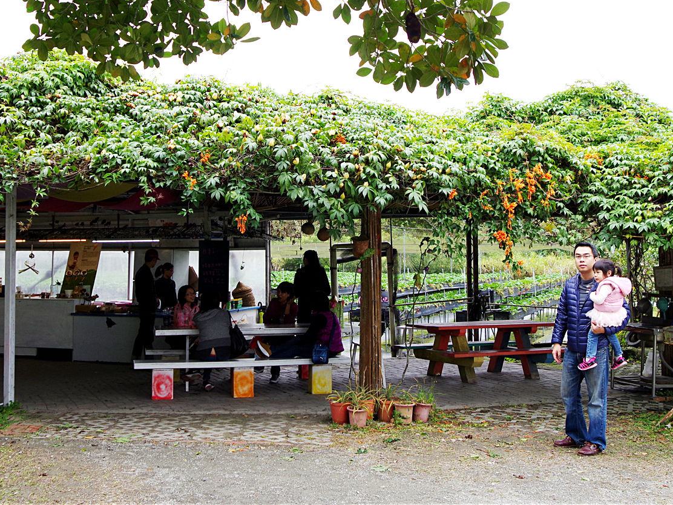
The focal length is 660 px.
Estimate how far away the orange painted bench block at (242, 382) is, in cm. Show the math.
Edges: (242, 367), (242, 397)
True size ≈ 35.3 cm
Apparent size = 397 - 367 = 30 px
Distance from the camera = focal length · true size / apparent size = 660 · 35.3 / 30 = 776.6 cm
